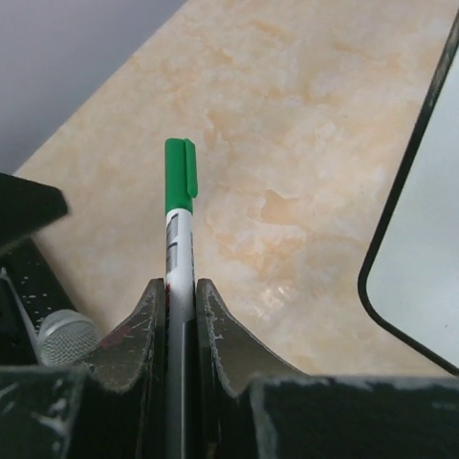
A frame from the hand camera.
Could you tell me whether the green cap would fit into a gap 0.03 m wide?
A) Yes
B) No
A) Yes
